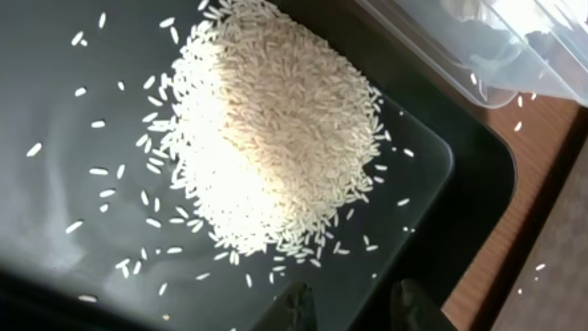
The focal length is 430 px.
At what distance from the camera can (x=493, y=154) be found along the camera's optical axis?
0.669 ft

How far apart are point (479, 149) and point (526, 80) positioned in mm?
42

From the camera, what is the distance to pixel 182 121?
0.197 m

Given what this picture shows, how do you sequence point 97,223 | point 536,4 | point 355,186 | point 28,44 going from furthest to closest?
point 355,186, point 97,223, point 28,44, point 536,4

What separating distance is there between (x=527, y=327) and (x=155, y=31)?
0.279 meters

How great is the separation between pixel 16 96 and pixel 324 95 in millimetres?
126

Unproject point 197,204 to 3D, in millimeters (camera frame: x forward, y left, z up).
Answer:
(207, 44, -17)

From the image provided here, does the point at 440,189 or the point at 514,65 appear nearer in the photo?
the point at 514,65

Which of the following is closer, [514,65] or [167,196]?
[514,65]

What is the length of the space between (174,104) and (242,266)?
0.275ft

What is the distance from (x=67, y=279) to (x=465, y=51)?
0.216 metres

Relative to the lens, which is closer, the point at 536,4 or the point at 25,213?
the point at 536,4

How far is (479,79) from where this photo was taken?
8.78 inches

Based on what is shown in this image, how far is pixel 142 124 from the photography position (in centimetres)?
19.4

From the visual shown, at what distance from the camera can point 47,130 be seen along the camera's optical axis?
0.617ft

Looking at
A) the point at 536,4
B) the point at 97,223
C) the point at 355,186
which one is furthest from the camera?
the point at 355,186

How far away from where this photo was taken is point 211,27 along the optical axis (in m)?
0.191

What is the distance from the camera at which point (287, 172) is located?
8.32 inches

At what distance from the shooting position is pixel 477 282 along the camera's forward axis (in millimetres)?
256

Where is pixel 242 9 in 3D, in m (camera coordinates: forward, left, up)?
(0.192, 0.022, 0.069)

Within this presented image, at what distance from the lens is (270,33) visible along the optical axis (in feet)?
0.641

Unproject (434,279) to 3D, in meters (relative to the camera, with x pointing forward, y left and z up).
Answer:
(0.214, -0.072, -0.058)

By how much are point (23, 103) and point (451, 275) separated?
7.93 inches
